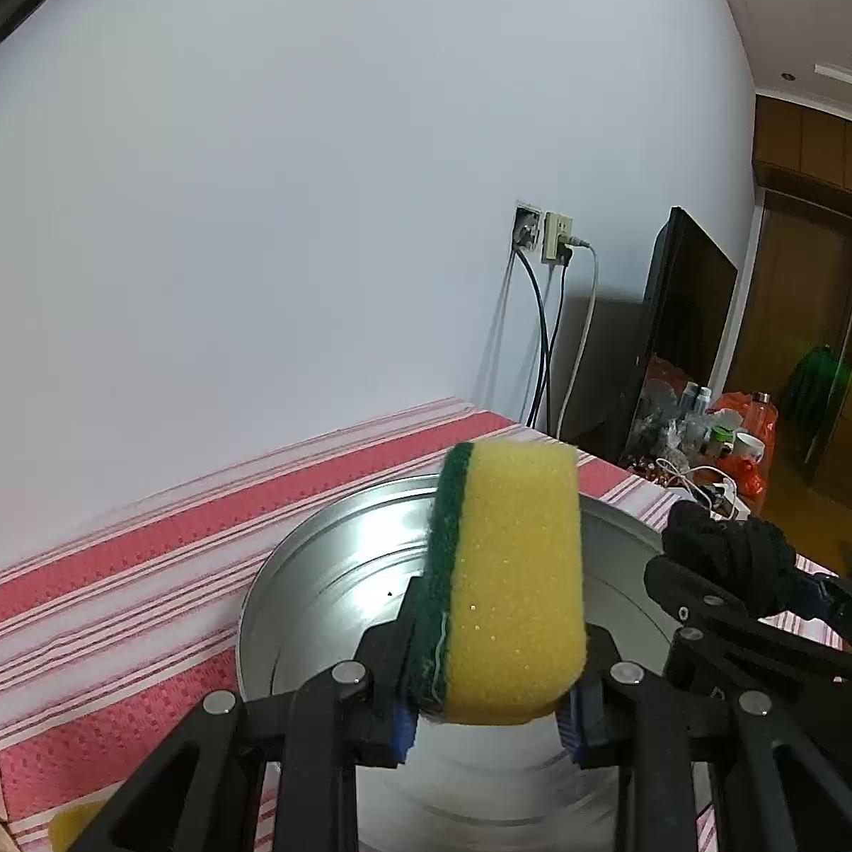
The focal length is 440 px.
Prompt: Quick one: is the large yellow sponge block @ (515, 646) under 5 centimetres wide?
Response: yes

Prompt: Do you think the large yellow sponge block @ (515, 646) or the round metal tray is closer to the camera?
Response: the large yellow sponge block

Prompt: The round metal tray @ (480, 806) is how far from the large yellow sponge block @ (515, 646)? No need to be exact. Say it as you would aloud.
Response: sixteen centimetres

